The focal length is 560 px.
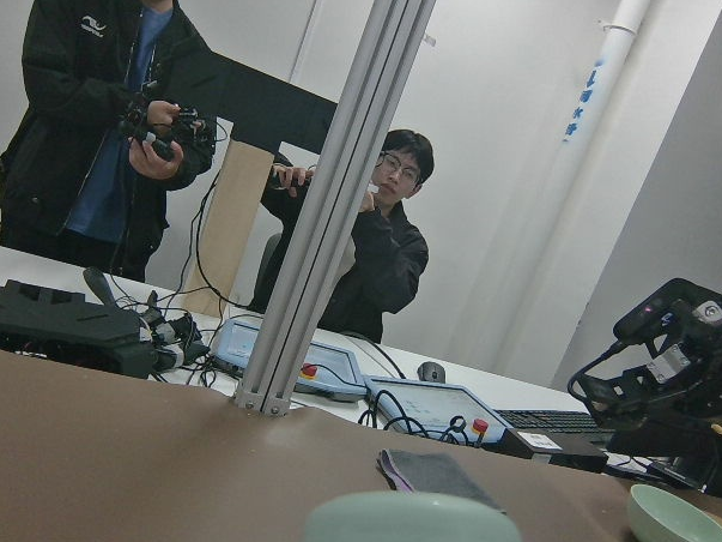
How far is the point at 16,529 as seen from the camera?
406 millimetres

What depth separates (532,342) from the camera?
2.521 m

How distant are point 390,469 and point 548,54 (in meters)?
2.480

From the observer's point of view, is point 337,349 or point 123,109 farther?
point 123,109

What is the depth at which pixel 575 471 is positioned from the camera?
34.66 inches

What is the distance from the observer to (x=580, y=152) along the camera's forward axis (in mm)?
2430

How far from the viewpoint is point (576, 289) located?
2.352m

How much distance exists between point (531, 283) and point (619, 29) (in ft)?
3.703

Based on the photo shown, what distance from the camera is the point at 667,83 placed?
2184 millimetres

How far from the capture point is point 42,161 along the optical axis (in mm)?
1435

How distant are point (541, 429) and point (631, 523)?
52.2cm

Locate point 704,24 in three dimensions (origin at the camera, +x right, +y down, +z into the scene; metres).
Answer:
(1.294, -0.927, 2.091)

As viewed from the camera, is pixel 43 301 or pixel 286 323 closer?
pixel 286 323

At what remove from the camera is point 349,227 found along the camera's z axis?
0.667 meters

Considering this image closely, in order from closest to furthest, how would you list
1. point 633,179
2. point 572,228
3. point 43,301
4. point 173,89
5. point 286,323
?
point 286,323 < point 43,301 < point 173,89 < point 633,179 < point 572,228

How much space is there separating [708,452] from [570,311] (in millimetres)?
1336

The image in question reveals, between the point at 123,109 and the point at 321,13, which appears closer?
the point at 123,109

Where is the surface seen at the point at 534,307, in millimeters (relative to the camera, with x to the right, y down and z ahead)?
(799, 168, 2561)

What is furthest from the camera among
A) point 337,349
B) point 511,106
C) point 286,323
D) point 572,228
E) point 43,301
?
point 511,106

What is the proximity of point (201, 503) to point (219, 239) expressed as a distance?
0.793 meters

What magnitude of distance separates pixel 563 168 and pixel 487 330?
2.662ft

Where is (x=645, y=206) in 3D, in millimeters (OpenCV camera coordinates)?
(1134, -255, 2215)

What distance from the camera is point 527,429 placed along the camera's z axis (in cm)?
111.6
